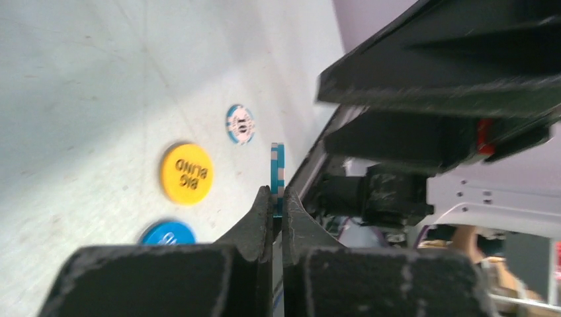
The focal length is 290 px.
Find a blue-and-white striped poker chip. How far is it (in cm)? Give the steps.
Location: (240, 122)
Edges: (240, 105), (240, 144)
Size in pixels = 144 - 105 = 39 px
Actual size ≈ 4.0 cm
Distance = focal length · actual size / size in pixels = 290 · 4.0 / 39 = 29.7 cm
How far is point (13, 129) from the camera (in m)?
0.141
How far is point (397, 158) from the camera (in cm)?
18.9
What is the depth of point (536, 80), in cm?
8.4
